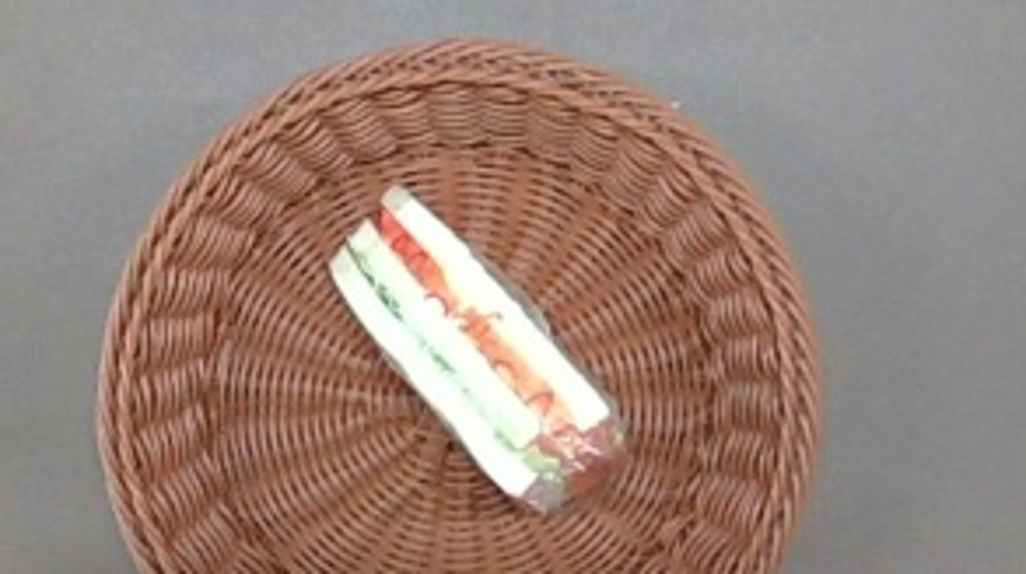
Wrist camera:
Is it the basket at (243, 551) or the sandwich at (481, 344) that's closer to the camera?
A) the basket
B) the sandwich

B) the sandwich

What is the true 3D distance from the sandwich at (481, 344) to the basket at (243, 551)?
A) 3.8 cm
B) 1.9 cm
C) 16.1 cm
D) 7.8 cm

C) 16.1 cm

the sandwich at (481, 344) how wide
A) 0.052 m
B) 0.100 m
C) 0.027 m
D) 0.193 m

A) 0.052 m

